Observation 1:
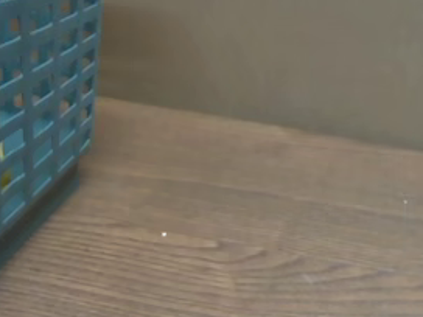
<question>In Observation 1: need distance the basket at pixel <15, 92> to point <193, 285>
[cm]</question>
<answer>I'd say 17.1 cm.</answer>
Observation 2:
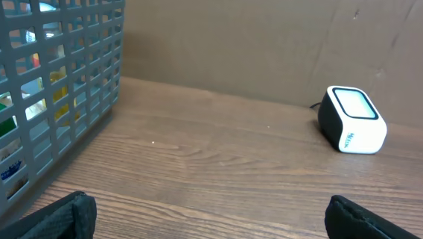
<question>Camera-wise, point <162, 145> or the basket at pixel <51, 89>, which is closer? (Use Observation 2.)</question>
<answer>That would be the basket at pixel <51, 89>.</answer>
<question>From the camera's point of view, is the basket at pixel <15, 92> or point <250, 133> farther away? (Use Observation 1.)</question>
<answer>Point <250, 133> lies farther out.</answer>
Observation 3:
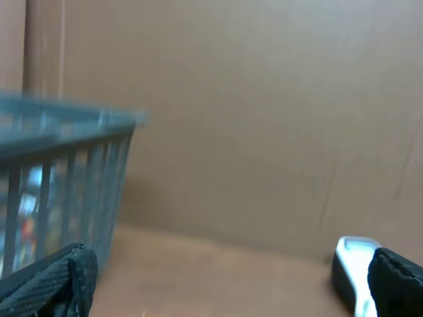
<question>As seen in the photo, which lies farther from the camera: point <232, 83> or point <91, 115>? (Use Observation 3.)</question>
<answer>The farther one is point <232, 83>.</answer>
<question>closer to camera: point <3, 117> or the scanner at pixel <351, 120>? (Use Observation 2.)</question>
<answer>Point <3, 117> is closest.</answer>
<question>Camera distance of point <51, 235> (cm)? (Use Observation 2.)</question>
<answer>Its depth is about 7.2 cm.</answer>
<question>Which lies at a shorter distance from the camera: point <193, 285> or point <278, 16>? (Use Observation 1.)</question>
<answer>The nearer one is point <193, 285>.</answer>
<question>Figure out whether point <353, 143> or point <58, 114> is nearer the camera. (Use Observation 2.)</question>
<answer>Point <58, 114> is closest.</answer>
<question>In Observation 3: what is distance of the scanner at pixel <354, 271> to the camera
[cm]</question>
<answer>Estimated at 48.0 cm.</answer>
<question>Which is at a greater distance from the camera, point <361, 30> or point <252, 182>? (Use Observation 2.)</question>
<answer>Point <361, 30> is further away.</answer>
